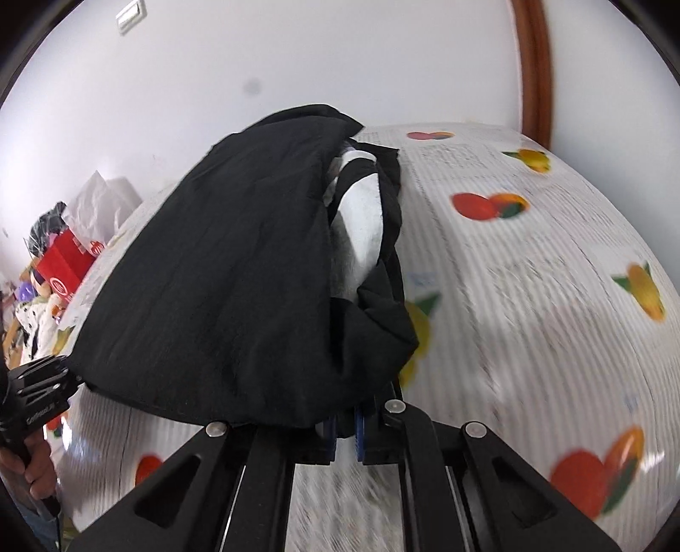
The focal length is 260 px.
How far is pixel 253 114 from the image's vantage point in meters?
0.43

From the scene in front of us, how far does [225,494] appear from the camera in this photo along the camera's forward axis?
5.0 cm

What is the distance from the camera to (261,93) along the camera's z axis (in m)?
0.40

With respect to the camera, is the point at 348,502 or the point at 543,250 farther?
the point at 543,250

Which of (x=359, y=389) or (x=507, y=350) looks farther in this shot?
(x=507, y=350)

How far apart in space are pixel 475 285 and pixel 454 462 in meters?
0.12

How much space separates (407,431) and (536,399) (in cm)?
8.7

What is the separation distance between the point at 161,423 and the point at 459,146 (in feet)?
1.50

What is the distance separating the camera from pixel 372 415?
0.08 metres

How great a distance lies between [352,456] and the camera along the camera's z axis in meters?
0.11

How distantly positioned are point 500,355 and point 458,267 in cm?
7.0

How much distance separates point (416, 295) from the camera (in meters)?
0.16

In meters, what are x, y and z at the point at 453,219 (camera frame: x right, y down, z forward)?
(0.092, -0.057, 0.206)

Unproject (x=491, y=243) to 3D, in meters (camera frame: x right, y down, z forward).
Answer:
(0.112, -0.033, 0.179)

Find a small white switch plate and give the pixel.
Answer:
(130, 12)

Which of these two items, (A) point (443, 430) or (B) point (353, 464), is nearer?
(A) point (443, 430)

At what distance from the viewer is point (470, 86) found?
1.227 ft

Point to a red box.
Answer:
(63,263)

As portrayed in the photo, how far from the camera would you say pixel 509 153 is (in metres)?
0.28
